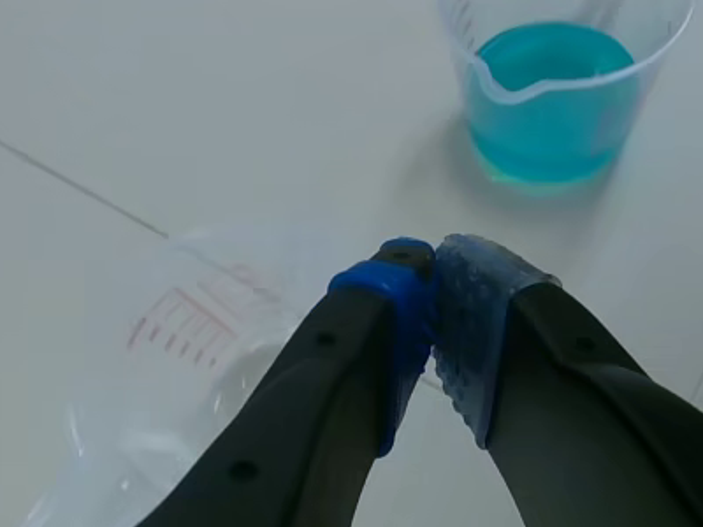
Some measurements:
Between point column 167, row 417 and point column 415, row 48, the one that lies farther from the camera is point column 415, row 48.
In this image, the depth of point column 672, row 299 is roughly 28cm.
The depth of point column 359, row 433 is 10cm.
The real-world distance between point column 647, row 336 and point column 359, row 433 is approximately 21cm.
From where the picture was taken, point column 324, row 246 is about 32cm away.
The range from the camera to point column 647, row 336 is 27cm.
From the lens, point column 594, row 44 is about 31cm away.
